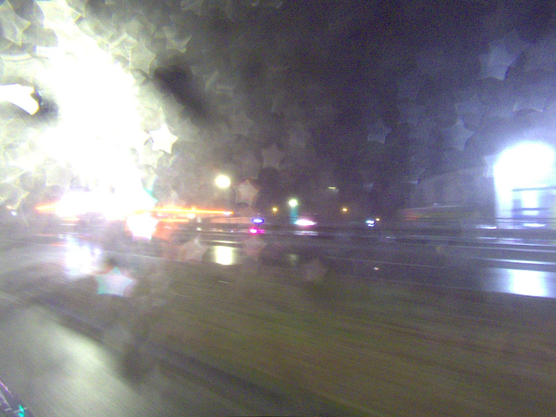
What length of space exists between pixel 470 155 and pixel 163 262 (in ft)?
74.9

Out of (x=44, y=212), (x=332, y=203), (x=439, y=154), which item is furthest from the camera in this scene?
(x=44, y=212)

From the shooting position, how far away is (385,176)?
54.8 feet

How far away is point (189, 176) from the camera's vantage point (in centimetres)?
2155

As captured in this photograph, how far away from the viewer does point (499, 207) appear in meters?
22.7

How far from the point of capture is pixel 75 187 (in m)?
29.0

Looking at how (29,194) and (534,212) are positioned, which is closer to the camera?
(534,212)

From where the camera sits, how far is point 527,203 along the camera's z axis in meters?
24.1

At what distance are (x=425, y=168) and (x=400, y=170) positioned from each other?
0.99 m

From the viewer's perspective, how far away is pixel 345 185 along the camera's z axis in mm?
17008

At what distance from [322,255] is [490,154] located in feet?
57.1

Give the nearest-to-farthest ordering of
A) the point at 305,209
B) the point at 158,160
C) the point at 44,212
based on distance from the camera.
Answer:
the point at 158,160 → the point at 305,209 → the point at 44,212

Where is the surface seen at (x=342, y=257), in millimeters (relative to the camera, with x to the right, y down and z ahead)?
(2304, 1700, 12472)

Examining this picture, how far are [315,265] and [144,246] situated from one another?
1067 cm

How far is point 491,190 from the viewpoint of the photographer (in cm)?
2418

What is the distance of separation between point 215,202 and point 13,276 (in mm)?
5830

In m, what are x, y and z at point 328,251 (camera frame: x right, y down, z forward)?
(2.10, 1.77, 14.58)

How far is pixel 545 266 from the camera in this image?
10562 mm

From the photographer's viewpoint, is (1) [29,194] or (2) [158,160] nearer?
(2) [158,160]

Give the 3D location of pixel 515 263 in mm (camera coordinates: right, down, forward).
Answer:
(7571, 1703, 11293)

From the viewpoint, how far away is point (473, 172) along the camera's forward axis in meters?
25.0

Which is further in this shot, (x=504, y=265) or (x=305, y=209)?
(x=305, y=209)

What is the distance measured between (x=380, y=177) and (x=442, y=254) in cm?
528
